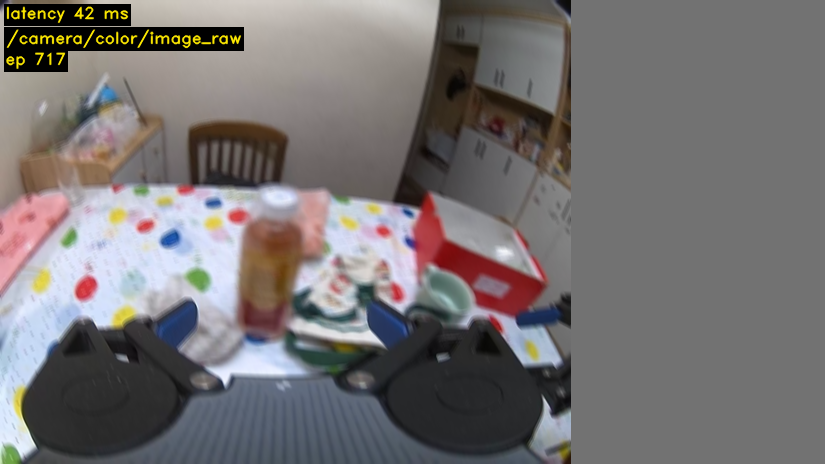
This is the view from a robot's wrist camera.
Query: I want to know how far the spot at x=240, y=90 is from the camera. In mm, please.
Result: 1037mm.
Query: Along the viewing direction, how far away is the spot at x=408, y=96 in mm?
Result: 1135mm.
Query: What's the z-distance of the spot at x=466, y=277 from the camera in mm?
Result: 381mm.
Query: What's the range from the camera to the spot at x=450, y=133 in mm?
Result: 2384mm.
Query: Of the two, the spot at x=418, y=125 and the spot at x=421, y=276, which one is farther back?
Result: The spot at x=418, y=125.
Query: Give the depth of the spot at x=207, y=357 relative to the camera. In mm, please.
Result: 263mm.
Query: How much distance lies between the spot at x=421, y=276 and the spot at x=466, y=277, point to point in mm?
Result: 86mm.
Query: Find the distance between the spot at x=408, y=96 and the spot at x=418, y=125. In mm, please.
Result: 1895mm.
